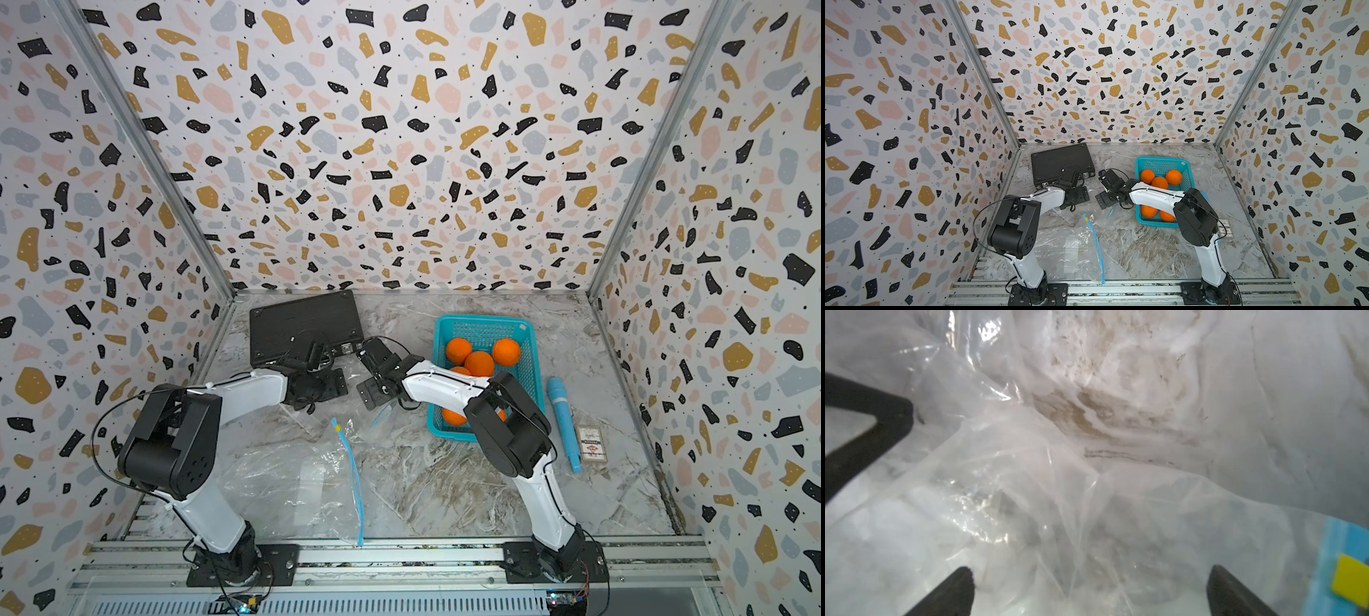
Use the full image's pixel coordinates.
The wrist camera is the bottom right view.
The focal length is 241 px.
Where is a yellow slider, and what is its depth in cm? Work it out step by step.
Pixel: (1351, 586)
Edge pixels: (1346, 599), (1363, 564)
Size in the image = sqrt((1363 - 1346)^2 + (599 - 564)^2) = 39 px
Real size ≈ 2.1 cm
Depth = focal length * real size / size in the image = 241 * 2.1 / 39 = 13.0 cm
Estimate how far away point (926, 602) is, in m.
0.074
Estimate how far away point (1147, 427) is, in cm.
14.3
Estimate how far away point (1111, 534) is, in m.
0.135
